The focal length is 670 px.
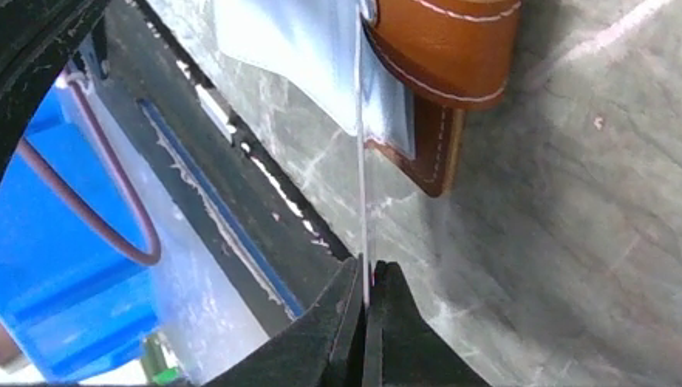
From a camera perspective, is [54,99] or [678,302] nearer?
[678,302]

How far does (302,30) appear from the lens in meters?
0.155

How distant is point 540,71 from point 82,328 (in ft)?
1.816

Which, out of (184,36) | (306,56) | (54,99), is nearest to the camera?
(306,56)

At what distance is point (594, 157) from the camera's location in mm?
112

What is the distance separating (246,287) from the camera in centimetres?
33.2

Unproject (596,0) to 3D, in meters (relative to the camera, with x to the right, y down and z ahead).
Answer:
(0.039, -0.029, 0.098)

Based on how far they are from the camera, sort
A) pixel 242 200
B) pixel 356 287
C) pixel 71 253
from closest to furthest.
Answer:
1. pixel 356 287
2. pixel 242 200
3. pixel 71 253

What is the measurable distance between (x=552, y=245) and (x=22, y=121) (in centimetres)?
11.2

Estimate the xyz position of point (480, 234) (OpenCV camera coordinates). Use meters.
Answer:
(0.032, 0.009, 0.151)

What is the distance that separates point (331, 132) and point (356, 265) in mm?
64

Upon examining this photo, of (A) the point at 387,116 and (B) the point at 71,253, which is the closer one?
(A) the point at 387,116

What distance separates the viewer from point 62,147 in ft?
1.881

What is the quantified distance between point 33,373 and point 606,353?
312.6 cm

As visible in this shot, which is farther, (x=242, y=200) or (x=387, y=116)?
(x=242, y=200)

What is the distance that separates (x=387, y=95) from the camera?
13.6 cm

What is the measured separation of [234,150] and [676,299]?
0.644ft

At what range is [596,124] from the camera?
10.9 cm

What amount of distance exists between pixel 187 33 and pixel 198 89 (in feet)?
0.080

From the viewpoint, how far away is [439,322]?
0.186 metres

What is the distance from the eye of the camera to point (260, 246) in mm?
299

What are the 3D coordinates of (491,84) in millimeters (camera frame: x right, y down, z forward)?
(26, -19, 112)

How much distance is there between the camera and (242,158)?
0.271 m
